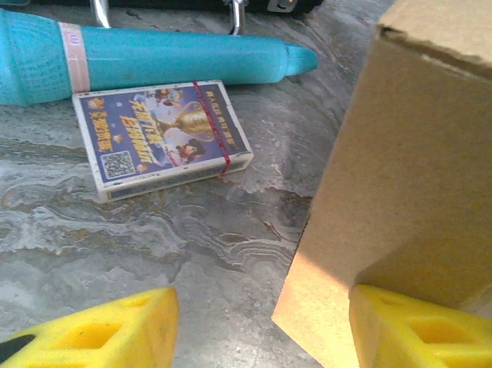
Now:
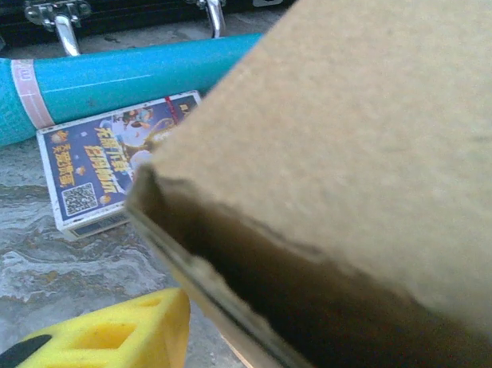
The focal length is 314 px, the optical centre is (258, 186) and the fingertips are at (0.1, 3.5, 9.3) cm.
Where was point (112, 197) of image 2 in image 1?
[147, 166]
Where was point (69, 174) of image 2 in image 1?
[107, 141]
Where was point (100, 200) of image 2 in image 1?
[137, 168]
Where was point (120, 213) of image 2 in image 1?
[153, 181]
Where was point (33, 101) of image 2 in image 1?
[78, 66]
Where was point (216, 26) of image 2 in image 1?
[237, 23]
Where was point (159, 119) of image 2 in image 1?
[188, 101]
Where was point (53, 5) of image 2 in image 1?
out of view
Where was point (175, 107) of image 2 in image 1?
[202, 93]
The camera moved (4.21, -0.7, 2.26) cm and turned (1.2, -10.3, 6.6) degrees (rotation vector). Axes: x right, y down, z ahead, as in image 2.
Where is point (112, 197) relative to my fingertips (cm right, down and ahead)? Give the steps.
Same point in image 1: (147, 166)
Lens distortion: small
Corrected for the turn = (147, 166) rotated by (-1.2, 10.3, -6.6) degrees = (206, 182)
Disparity in x = 206 − 112 = 94 px
Pixels from centre = 206 − 258 = -52 px
Depth = (focal length × move right − pixels from centre × move ahead) / disparity = (314 × 4.21 − (-52) × 2.26) / 94 = (1321.94 − (-117.52)) / 94 = 1439.46 / 94 = 15.3 cm
Right of the camera = (x − centre x) × depth / focal length = (112 − 258) × 15.3 / 314 = -7.1 cm
Down from the camera = (y − centre y) × depth / focal length = (197 − 186) × 15.3 / 314 = 0.5 cm
From the fingertips = (right, down, depth) − fingertips = (-7.1, 0.5, 15.3) − (0.1, 3.5, 9.3) = (-7.2, -3.0, 6.0) cm
Would closing now pinch that exact spot? no
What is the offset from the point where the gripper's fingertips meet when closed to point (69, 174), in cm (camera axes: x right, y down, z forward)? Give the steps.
Same point in image 1: (107, 141)
Lens distortion: small
Corrected for the turn = (107, 141) rotated by (-1.2, 10.3, -6.6) degrees = (168, 164)
Disparity in x = 168 − 69 = 99 px
Pixels from centre = 168 − 258 = -90 px
Depth = (focal length × move right − pixels from centre × move ahead) / disparity = (314 × 4.21 − (-90) × 2.26) / 99 = (1321.94 − (-203.4)) / 99 = 1525.34 / 99 = 15.4 cm
Right of the camera = (x − centre x) × depth / focal length = (69 − 258) × 15.4 / 314 = -9.3 cm
Down from the camera = (y − centre y) × depth / focal length = (174 − 186) × 15.4 / 314 = -0.6 cm
From the fingertips = (right, down, depth) − fingertips = (-9.3, -0.6, 15.4) − (0.1, 3.5, 9.3) = (-9.4, -4.1, 6.1) cm
Would closing now pinch that exact spot? no
